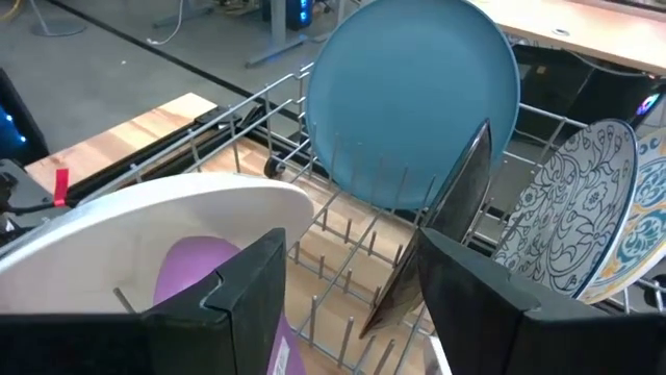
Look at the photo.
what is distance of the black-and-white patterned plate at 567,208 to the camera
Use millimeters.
roughly 301 mm

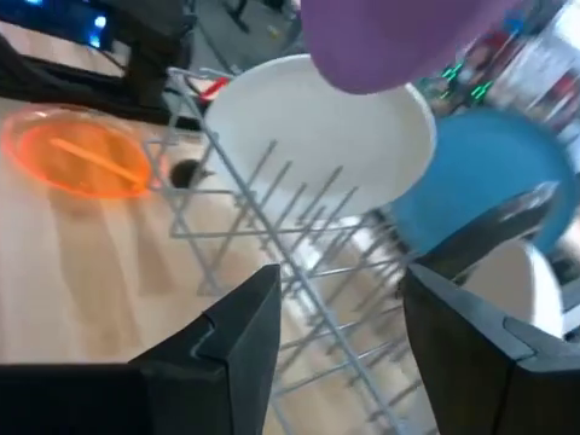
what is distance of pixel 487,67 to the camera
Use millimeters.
roughly 3425 mm

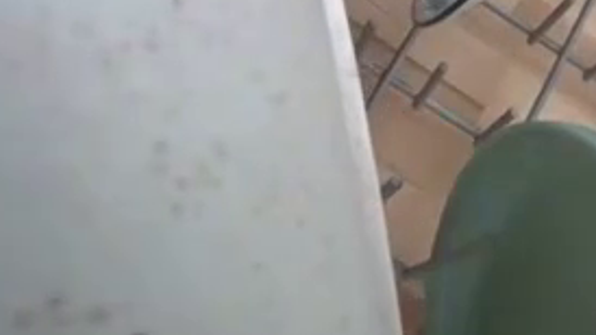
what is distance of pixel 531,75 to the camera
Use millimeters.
roughly 355 mm

